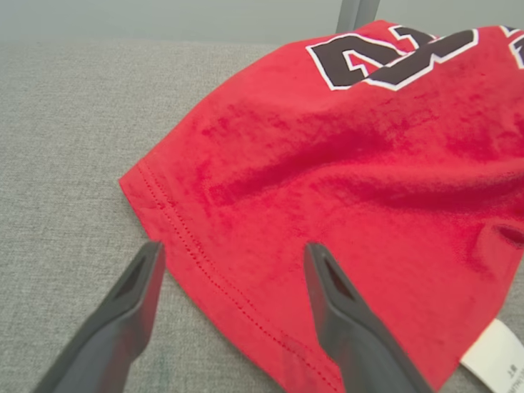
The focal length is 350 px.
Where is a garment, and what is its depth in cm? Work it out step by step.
Position in the image: (399, 144)
Edges: (278, 48), (517, 265)
Apparent size = √((517 − 278)² + (265 − 48)²) = 323 px
Real size ≈ 17.7 cm
Distance = focal length × real size / apparent size = 350 × 17.7 / 323 = 19.2 cm
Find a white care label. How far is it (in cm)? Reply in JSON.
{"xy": [497, 359], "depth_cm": 13.2}
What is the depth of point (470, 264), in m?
0.160
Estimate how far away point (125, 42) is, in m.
0.359
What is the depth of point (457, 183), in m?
0.171
